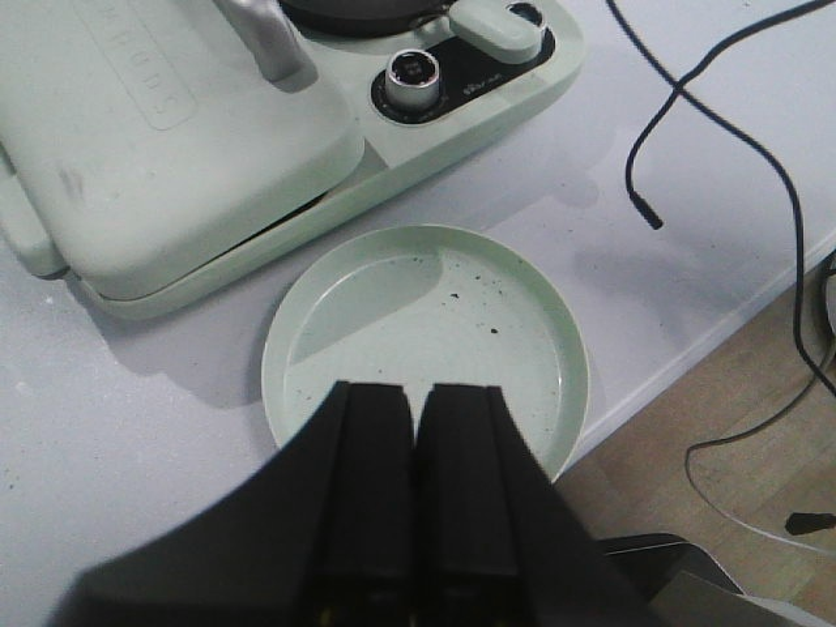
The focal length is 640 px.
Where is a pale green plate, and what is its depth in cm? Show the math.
Position in the image: (413, 307)
Edge pixels: (272, 326), (586, 362)
Size in the image = √((586 − 272)² + (362 − 326)²) = 316 px
Actual size ≈ 18.3 cm
Depth = focal length × actual size / size in the image = 640 × 18.3 / 316 = 37.1 cm
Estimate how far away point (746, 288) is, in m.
0.42
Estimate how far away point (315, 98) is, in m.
0.34
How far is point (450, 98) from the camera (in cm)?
39.9
